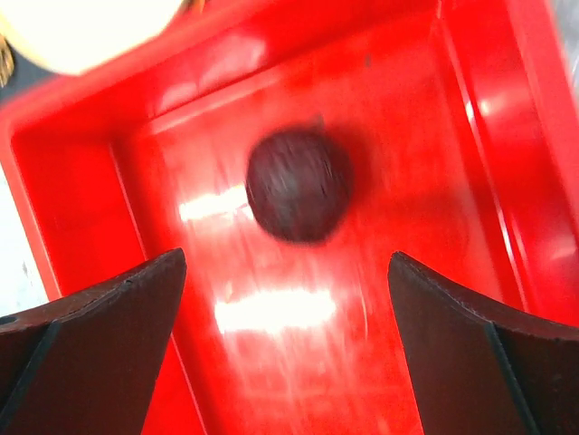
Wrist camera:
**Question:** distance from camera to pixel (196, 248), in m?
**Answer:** 0.269 meters.

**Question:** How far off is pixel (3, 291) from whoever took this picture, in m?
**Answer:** 0.333 meters.

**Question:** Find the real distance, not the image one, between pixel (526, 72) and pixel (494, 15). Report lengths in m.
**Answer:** 0.031 meters.

